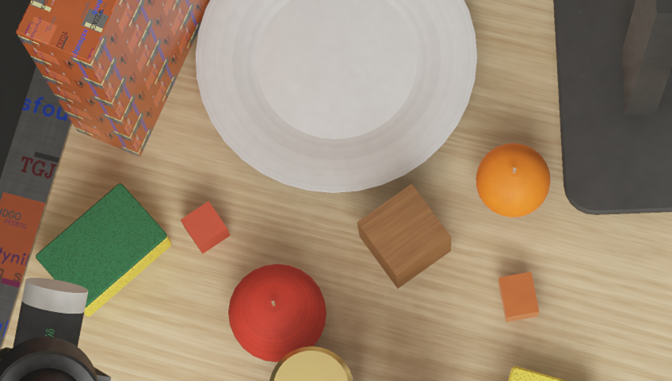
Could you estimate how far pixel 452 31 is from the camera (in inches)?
71.83

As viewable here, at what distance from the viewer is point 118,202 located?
70.05 inches

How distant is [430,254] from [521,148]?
0.12 m

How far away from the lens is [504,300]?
176.1 centimetres

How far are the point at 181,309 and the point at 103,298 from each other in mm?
66

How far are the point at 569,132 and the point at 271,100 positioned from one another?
0.831ft

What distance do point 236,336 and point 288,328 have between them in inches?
1.95

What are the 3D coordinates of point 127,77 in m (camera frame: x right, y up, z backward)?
(-0.163, 0.088, -1.684)

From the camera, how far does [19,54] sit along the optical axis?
2.65 m

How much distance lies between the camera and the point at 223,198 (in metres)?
1.81

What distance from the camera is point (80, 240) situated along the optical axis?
1.77m

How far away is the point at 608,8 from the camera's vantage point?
1829 millimetres

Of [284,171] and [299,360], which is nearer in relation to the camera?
[299,360]

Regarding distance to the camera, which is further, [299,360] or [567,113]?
[567,113]

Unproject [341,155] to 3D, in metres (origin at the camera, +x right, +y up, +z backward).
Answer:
(0.004, 0.030, -1.810)

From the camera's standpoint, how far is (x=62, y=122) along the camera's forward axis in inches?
107.32
